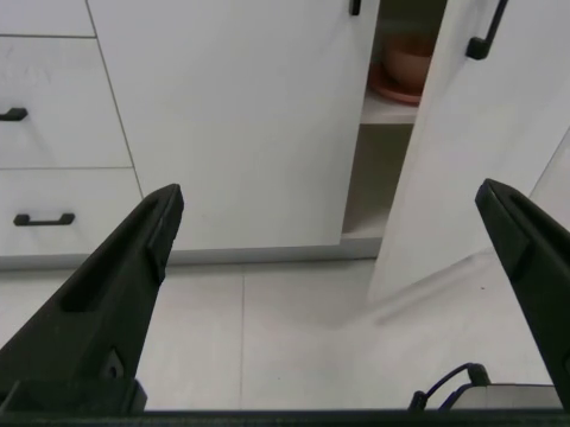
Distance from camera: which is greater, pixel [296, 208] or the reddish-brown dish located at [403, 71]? pixel [296, 208]
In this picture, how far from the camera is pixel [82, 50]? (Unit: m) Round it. 0.56m
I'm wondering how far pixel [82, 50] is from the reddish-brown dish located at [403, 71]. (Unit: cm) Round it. 48cm
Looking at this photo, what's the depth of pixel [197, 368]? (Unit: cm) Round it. 75cm
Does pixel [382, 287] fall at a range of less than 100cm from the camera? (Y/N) Y
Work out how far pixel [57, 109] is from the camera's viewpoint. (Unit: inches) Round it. 24in
